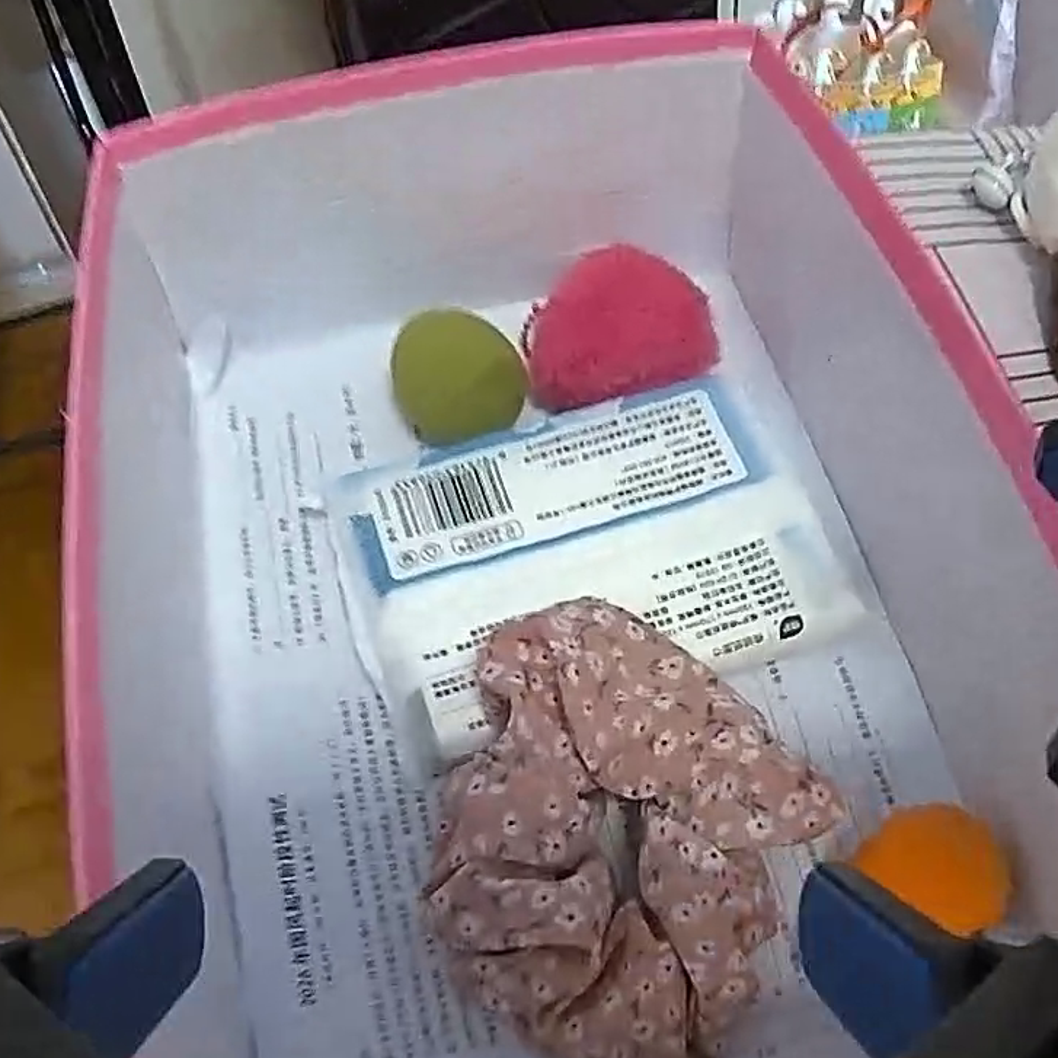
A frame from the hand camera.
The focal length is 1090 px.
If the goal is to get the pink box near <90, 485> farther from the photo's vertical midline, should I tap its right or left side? right
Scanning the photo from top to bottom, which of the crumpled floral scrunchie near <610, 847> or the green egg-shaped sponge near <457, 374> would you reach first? the green egg-shaped sponge
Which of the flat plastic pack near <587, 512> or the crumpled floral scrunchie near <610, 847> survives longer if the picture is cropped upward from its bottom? the flat plastic pack
